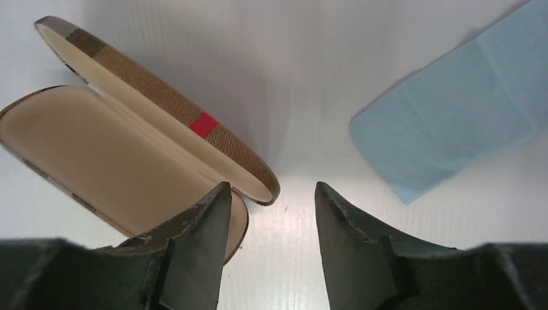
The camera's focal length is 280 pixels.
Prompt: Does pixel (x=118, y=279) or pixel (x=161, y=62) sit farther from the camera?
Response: pixel (x=161, y=62)

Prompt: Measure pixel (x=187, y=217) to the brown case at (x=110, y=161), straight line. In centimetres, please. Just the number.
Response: 10.0

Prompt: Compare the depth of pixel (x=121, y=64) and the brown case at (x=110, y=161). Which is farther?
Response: brown case at (x=110, y=161)

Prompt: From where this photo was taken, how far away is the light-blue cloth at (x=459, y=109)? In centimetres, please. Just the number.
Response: 16.8

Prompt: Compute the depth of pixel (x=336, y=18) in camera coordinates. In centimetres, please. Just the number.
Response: 16.6

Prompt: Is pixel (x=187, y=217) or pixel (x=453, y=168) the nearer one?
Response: pixel (x=187, y=217)

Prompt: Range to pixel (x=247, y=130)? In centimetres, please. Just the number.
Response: 18.7

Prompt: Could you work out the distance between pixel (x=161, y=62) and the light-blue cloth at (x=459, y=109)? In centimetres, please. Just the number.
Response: 19.3

